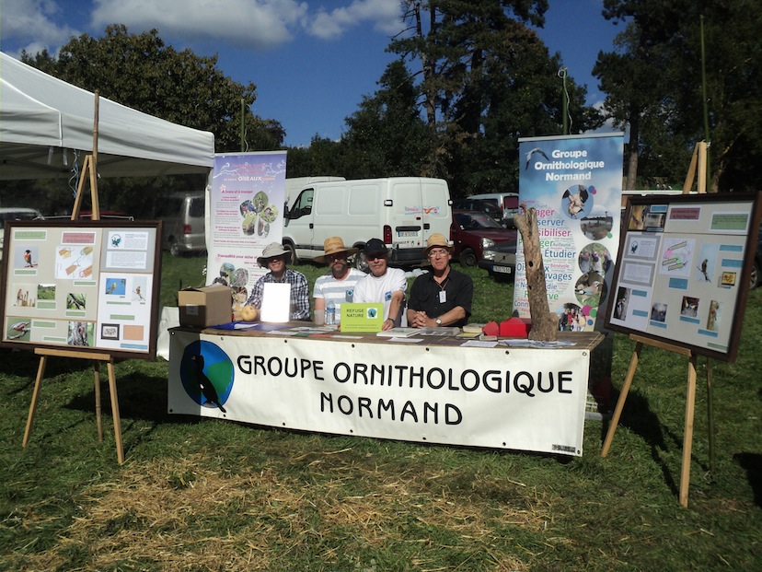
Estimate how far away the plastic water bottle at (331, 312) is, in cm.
552.0
